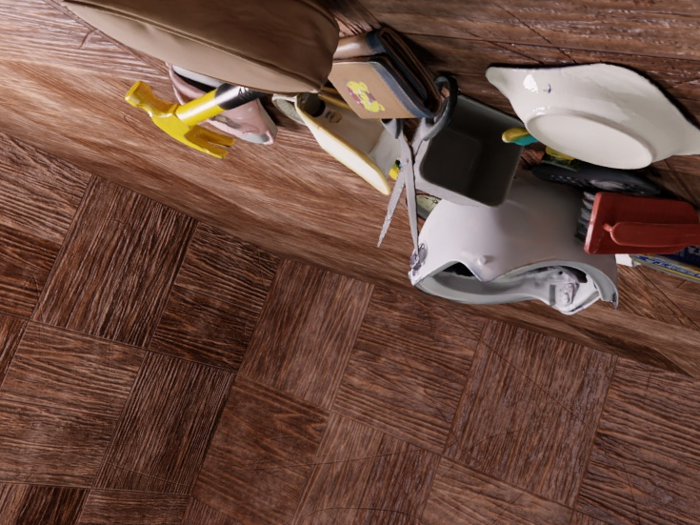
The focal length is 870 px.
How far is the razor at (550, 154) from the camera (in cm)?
81.9
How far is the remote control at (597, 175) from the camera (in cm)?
88.4
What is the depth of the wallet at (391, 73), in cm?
77.4
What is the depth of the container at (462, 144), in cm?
87.3
